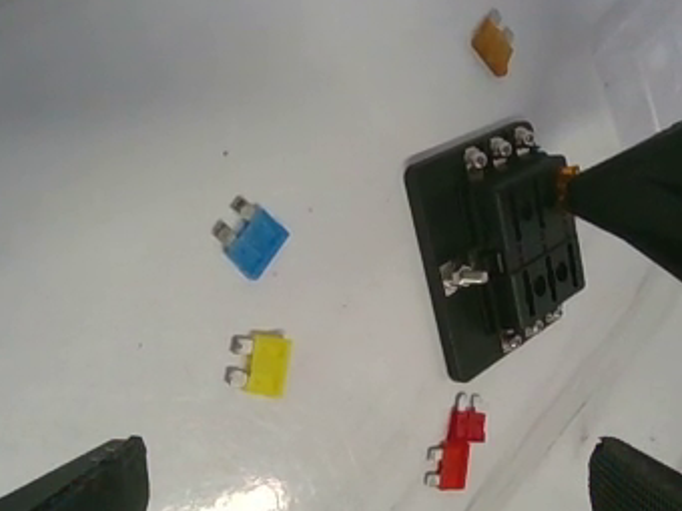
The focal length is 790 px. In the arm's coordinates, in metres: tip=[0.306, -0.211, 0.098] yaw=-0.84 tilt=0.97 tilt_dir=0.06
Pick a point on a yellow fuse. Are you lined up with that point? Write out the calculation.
Yellow fuse: at (261, 349)
Where the gripper would land, going straight down: (123, 378)
Offset right in the picture ≈ 0.044 m
Offset up in the picture ≈ 0.003 m
Picture right, in the arm's axes = (cos(yaw), sin(yaw)) = (cos(-0.84), sin(-0.84)) = (0.667, -0.745)
Picture up, in the arm's axes = (-sin(yaw), cos(yaw)) = (0.745, 0.667)
Move = offset right × picture right + offset up × picture up = 0.044 × (0.667, -0.745) + 0.003 × (0.745, 0.667) = (0.032, -0.031) m
New position = tip + move = (0.306, -0.211) + (0.032, -0.031) = (0.338, -0.242) m
Distance to move = √(0.032² + (-0.031)²) = 0.045 m
Lined up (within 0.02 m)? 0.045 ≥ 0.02, so no
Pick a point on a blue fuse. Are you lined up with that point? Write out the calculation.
Blue fuse: at (257, 239)
Where the gripper would land, going straight down: (123, 378)
Offset right in the picture ≈ 0.044 m
Offset up in the picture ≈ 0.037 m
Picture right, in the arm's axes = (cos(yaw), sin(yaw)) = (cos(-0.84), sin(-0.84)) = (0.667, -0.745)
Picture up, in the arm's axes = (-sin(yaw), cos(yaw)) = (0.745, 0.667)
Move = offset right × picture right + offset up × picture up = 0.044 × (0.667, -0.745) + 0.037 × (0.745, 0.667) = (0.057, -0.008) m
New position = tip + move = (0.306, -0.211) + (0.057, -0.008) = (0.363, -0.219) m
Distance to move = √(0.057² + (-0.008)²) = 0.058 m
Lined up (within 0.02 m)? 0.058 ≥ 0.02, so no
